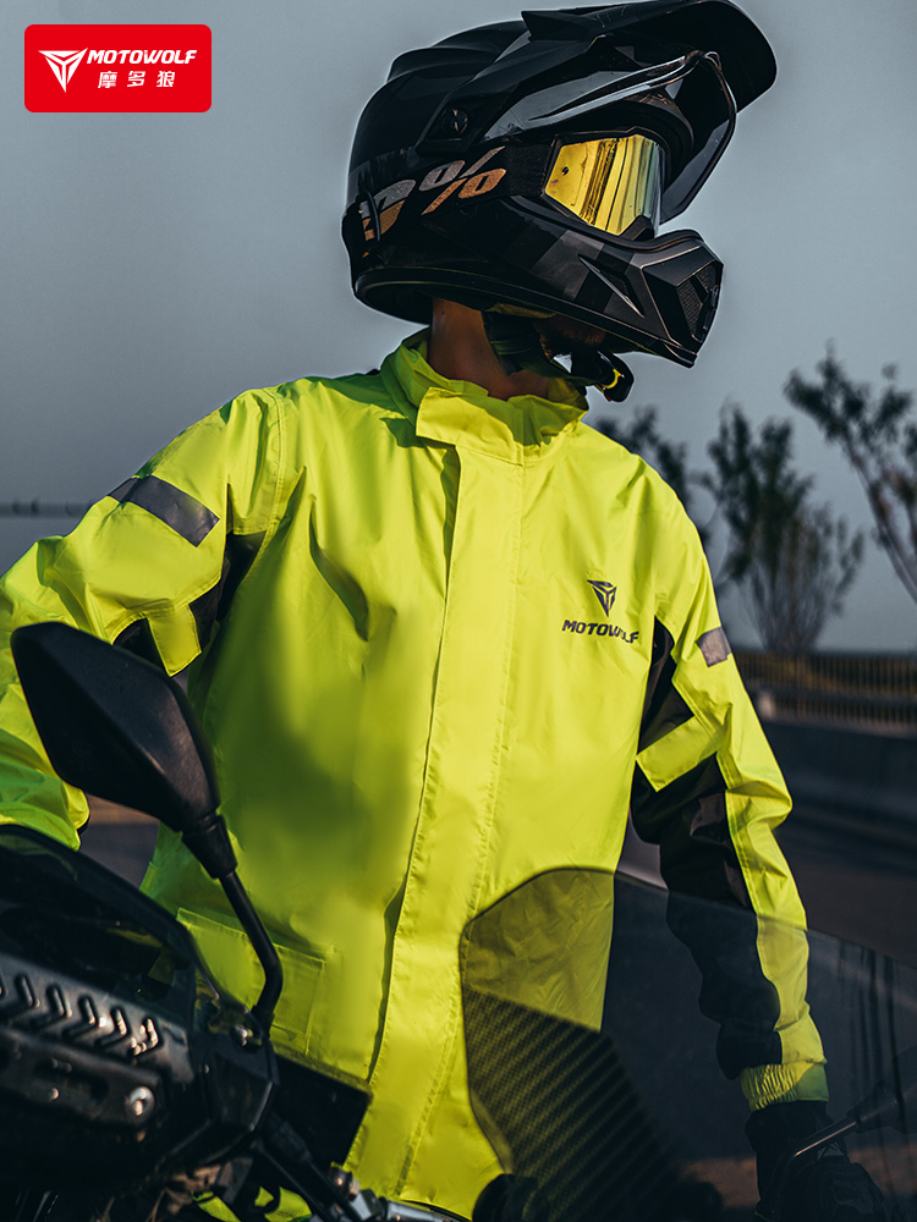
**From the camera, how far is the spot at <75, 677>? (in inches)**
Looks like 42.6 inches.

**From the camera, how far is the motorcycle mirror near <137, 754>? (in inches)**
Looks like 43.0 inches.

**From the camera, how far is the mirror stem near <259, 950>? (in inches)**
Looks like 45.1 inches.

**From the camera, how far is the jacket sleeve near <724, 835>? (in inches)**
Looks like 61.8 inches.

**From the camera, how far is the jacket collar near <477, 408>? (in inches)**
Looks like 63.5 inches.

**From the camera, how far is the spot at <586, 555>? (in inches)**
Looks like 63.1 inches.

